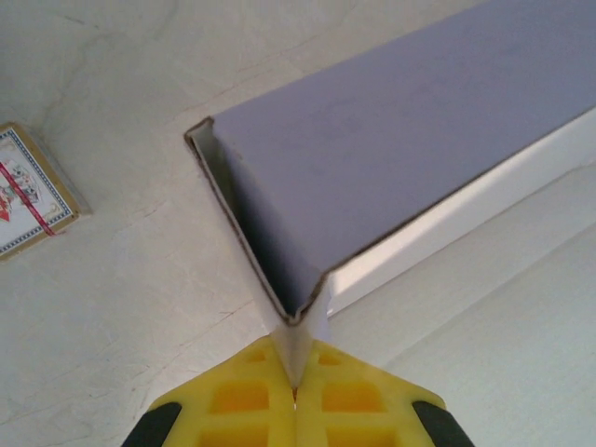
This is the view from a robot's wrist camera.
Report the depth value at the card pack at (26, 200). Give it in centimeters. 19.0 cm
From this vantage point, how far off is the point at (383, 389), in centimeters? 6.8 cm
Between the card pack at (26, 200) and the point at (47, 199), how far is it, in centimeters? 1.0 cm
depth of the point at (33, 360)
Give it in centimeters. 21.4 cm
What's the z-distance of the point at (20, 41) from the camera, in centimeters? 20.0 cm
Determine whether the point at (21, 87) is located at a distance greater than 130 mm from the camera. yes
